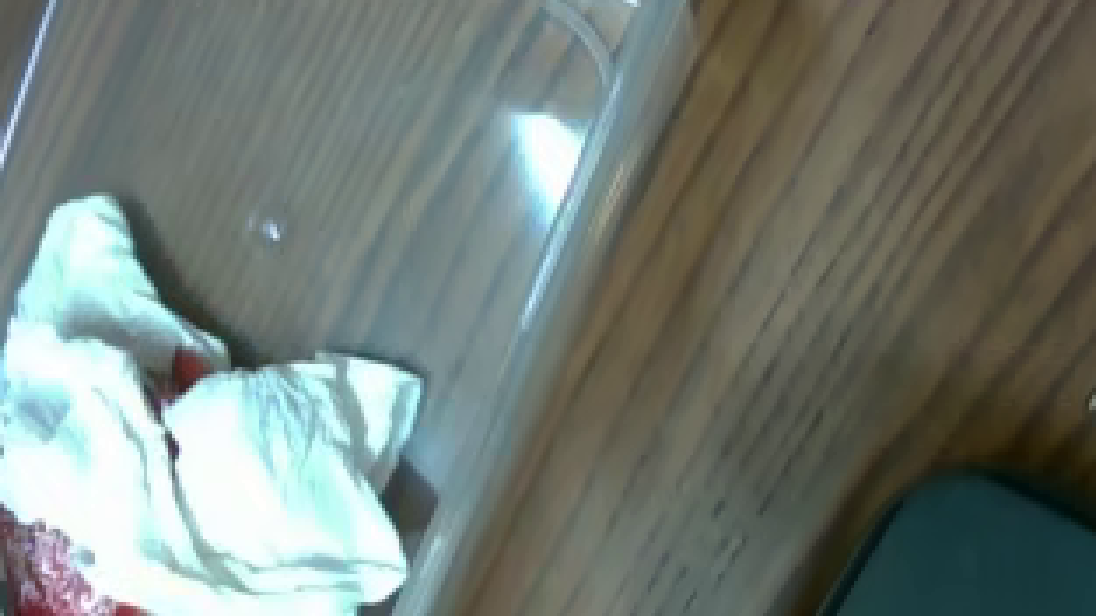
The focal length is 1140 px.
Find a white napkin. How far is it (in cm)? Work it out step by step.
Position in the image: (236, 537)
Edges: (1, 392), (364, 604)
Span in pixels = √((364 − 1)² + (604 − 392)²) = 420 px
Real span ≈ 10.0 cm
Distance from the camera = focal length × real span / span in pixels = 1140 × 10.0 / 420 = 27.1 cm
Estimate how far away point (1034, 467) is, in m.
0.245
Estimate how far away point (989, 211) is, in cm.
24.1
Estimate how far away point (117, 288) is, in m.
0.281
